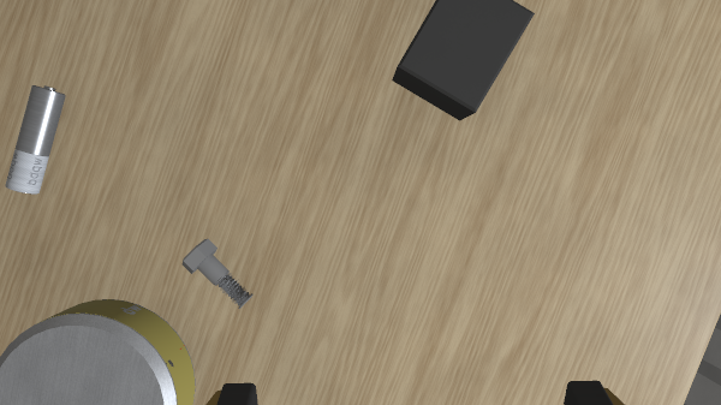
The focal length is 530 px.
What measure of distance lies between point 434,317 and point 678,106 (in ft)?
0.52

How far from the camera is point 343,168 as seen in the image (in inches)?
10.24

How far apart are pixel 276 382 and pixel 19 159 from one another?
0.16 m

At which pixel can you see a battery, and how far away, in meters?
(35, 140), 0.245 meters

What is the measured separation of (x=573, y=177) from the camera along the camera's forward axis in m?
0.26

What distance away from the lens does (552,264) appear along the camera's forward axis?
263 millimetres

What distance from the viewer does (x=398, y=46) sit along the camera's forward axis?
257mm

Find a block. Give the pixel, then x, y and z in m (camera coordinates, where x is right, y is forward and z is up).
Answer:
(462,47), at (0.042, 0.221, 0.065)

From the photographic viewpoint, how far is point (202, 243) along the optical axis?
0.25m

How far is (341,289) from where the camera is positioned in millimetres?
263

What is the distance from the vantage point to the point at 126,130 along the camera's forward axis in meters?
0.26

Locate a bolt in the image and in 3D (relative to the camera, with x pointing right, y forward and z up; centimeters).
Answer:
(214, 271), at (-6.9, 25.0, -3.3)

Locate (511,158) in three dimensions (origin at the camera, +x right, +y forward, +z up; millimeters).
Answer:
(74, 260, 22)

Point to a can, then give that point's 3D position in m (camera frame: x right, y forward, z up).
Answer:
(95, 367), at (-0.116, 0.229, -0.072)

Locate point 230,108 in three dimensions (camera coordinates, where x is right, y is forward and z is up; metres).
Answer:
(-0.064, 0.258, 0.046)

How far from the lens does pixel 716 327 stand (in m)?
0.58

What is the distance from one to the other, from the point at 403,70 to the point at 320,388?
0.16 m

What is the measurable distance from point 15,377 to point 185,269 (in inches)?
3.30
